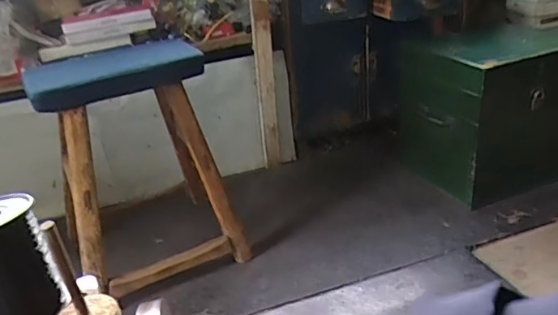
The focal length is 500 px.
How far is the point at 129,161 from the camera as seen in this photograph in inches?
51.77

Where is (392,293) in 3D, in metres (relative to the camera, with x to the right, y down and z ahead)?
(0.229, 0.275, 1.026)

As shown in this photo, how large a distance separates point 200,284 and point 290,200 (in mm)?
486

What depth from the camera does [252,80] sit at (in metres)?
1.25

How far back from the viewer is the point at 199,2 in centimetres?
118.1

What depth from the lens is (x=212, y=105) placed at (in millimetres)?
1299

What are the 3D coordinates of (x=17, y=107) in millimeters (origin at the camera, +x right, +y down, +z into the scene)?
(-598, -114, 1143)

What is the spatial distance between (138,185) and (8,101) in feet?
1.23

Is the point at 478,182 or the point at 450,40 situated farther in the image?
the point at 478,182

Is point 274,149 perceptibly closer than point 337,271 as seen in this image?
No

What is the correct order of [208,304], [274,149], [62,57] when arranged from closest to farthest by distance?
1. [208,304]
2. [62,57]
3. [274,149]

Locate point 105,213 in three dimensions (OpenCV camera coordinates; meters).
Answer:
(-0.425, 0.138, 1.223)

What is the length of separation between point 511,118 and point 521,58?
0.14 meters

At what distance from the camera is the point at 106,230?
1214 millimetres

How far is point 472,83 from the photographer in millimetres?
969

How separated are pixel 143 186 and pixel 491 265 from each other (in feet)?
2.88

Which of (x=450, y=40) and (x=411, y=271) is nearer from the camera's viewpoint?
(x=450, y=40)

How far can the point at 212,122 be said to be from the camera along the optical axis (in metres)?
1.34

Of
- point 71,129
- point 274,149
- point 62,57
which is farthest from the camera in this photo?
point 274,149

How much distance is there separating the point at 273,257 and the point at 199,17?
596 mm

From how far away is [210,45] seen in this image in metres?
1.20

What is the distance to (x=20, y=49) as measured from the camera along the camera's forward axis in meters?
1.10
